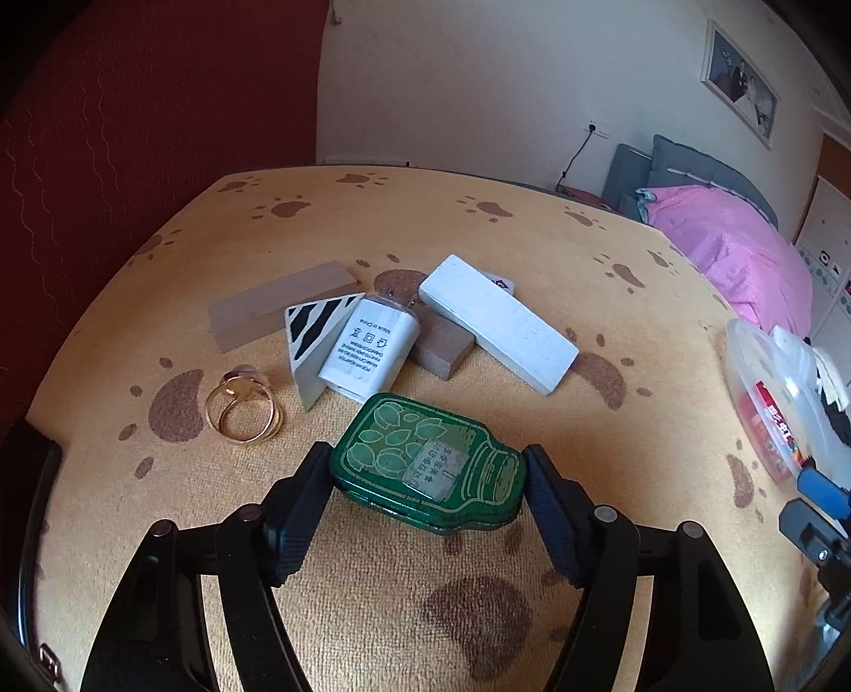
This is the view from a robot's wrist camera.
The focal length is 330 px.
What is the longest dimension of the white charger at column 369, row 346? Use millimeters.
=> Maybe 47 millimeters.
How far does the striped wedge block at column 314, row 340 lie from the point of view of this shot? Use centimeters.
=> It's about 13.2 centimeters away.
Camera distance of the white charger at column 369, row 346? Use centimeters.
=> The white charger at column 369, row 346 sits about 13.8 centimeters away.
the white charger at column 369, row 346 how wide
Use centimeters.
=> Best guess: 3.1 centimeters.
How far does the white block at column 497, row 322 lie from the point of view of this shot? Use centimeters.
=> The depth is 16.6 centimeters.
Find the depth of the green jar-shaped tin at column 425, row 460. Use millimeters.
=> The depth is 105 millimeters.
